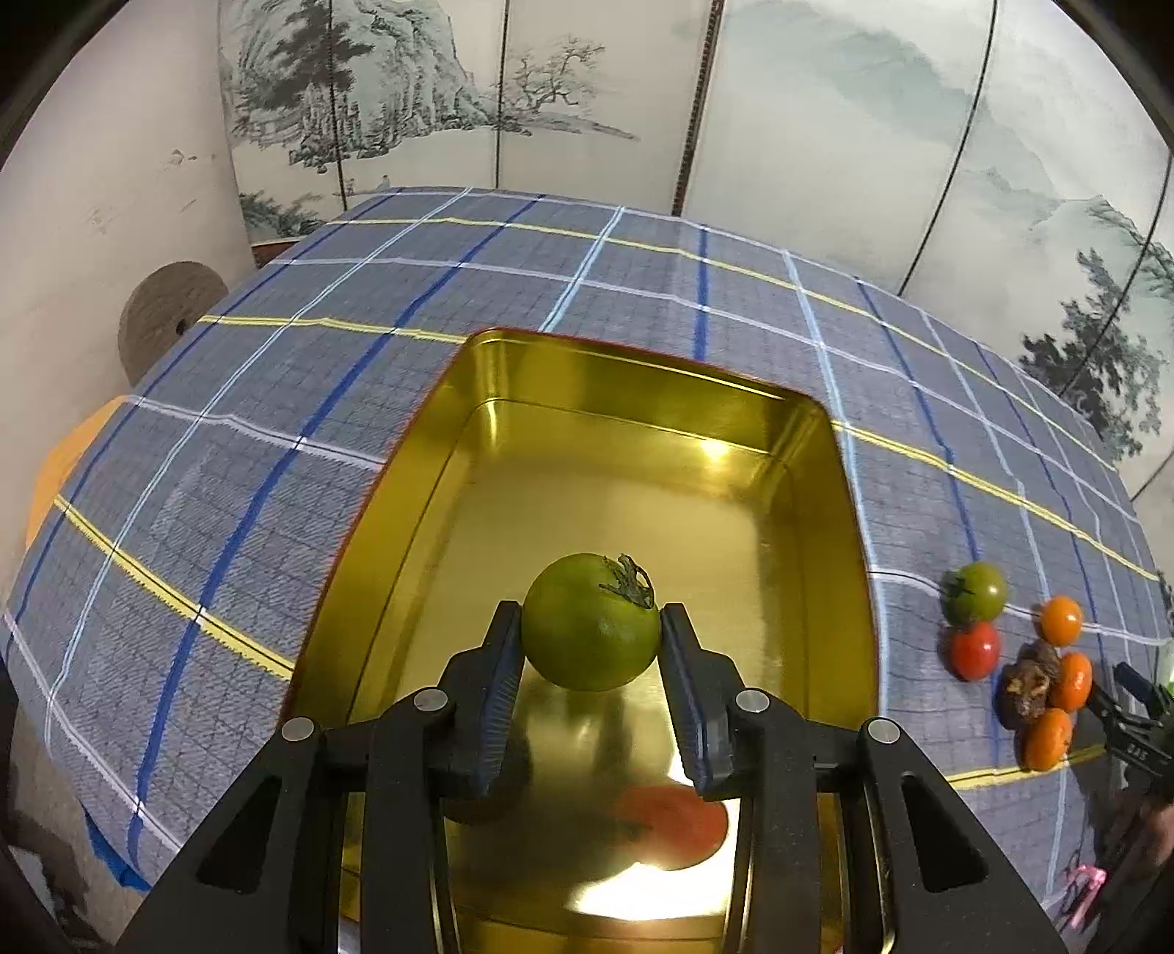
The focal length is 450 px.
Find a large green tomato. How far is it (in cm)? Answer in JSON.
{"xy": [588, 610], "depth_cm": 10.3}
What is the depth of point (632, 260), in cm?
37.3
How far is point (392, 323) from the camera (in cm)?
28.1
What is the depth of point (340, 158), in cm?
84.7
